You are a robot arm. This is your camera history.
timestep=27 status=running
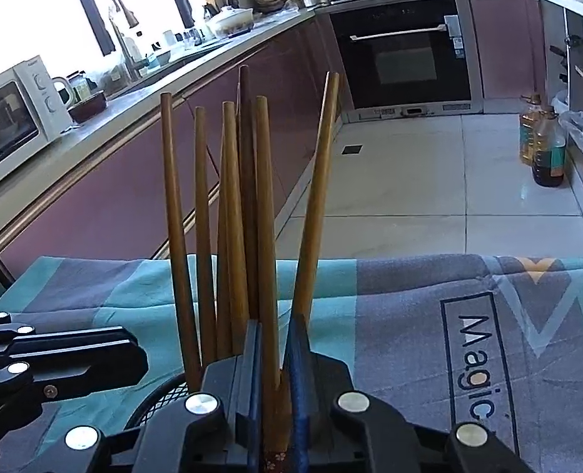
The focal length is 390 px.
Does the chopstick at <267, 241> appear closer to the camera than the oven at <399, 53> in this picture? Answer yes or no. Yes
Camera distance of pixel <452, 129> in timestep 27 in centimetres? 203.2cm
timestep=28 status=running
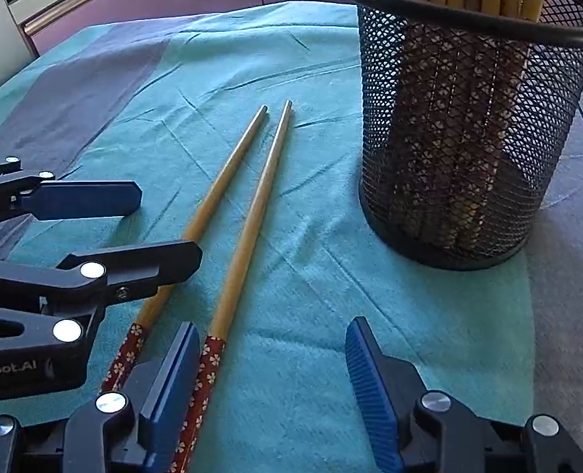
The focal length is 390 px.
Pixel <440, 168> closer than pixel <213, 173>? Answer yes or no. Yes
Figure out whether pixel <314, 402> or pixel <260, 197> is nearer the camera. Pixel <314, 402>
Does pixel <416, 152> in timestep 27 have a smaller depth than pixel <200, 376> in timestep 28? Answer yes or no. No
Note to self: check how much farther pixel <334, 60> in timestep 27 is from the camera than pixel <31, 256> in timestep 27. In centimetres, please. 157.6cm
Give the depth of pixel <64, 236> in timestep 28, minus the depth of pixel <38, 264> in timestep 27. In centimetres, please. -33.0cm
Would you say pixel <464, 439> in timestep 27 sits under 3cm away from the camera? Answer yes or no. No
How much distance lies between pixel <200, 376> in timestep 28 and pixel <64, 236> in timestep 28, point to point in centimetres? 11.1cm
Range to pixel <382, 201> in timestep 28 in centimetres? 14.1cm
